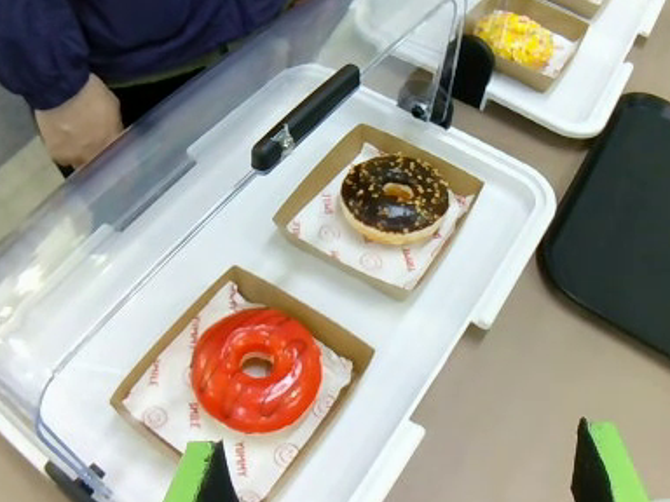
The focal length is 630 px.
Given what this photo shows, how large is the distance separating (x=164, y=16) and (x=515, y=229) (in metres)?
0.416

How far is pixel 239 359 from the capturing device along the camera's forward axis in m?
0.427

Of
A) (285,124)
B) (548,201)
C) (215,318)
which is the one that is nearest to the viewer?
(285,124)

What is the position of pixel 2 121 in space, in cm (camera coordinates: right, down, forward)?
(-107.1, -41.8, 181.5)

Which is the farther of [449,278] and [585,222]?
[585,222]

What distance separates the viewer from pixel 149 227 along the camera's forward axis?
12.97 inches

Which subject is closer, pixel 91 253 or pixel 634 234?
pixel 91 253

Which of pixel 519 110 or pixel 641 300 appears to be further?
pixel 519 110

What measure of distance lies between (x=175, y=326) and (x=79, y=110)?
305 millimetres

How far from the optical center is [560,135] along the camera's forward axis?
2.101 feet

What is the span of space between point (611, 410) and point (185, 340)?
0.335 m

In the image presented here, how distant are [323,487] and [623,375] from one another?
0.263 meters

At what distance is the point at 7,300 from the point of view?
292mm

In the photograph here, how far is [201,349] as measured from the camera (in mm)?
428

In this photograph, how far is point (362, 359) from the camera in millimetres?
447

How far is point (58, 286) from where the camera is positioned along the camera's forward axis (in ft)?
0.986

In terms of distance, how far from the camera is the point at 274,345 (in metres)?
0.432

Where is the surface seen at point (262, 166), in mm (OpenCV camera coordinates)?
(-37, -43, 322)

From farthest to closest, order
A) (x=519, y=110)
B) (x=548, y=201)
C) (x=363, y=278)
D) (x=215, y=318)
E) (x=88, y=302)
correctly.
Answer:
(x=519, y=110)
(x=548, y=201)
(x=363, y=278)
(x=215, y=318)
(x=88, y=302)

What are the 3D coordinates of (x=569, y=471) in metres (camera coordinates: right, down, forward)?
(0.173, 0.164, 0.428)

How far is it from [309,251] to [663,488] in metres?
0.347

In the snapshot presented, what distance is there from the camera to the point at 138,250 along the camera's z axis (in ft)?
1.042

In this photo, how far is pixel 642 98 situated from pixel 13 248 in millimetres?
683
